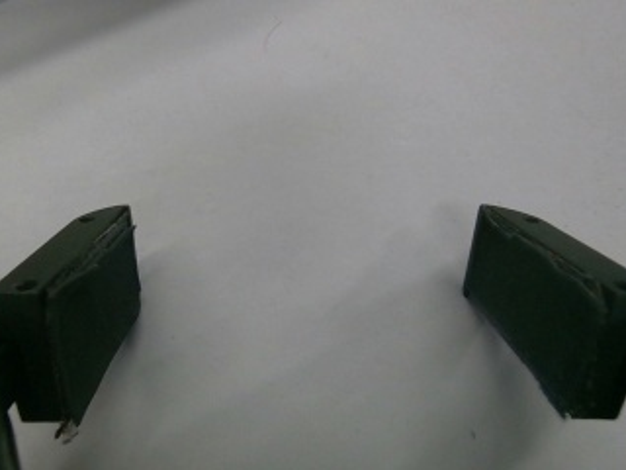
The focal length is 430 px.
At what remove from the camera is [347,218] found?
115 mm

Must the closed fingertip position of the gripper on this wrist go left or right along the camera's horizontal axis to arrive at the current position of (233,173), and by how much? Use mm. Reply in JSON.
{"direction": "left", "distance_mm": 22}

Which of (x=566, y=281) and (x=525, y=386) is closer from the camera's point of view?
(x=566, y=281)

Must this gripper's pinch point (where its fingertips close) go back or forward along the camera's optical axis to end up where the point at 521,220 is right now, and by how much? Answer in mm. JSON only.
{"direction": "back", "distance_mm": 30}

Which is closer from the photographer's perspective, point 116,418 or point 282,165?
point 116,418

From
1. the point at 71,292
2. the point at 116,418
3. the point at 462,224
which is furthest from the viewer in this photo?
the point at 462,224

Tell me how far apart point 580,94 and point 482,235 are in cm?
8.7

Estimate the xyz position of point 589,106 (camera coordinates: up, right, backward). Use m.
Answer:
(0.040, 0.086, -0.139)

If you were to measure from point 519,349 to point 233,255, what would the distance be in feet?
0.21

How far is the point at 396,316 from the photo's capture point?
10.4 cm

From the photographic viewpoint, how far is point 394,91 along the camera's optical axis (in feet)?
0.45

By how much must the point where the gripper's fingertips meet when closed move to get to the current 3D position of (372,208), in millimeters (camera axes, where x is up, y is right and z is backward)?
(9, 16, -5)

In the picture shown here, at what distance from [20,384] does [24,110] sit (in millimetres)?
98

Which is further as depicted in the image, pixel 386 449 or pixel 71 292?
pixel 386 449

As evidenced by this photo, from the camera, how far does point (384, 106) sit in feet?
0.43

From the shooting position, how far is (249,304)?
0.10 m

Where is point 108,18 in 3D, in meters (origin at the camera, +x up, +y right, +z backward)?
(0.075, -0.071, -0.141)

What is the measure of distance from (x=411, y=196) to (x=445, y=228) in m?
0.01

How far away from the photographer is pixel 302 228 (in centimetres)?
11.2

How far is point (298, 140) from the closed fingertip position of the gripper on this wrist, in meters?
0.03

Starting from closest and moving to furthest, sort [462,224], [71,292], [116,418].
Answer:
1. [71,292]
2. [116,418]
3. [462,224]

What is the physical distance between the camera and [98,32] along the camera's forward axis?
5.45 inches

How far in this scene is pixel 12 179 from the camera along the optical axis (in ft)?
0.37

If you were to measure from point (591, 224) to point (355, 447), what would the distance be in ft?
0.28

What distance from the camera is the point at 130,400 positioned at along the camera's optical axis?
0.09 m

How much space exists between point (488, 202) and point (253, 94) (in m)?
0.08

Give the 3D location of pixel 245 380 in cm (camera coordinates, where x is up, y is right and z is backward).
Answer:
(-3.3, -1.5, -9.4)
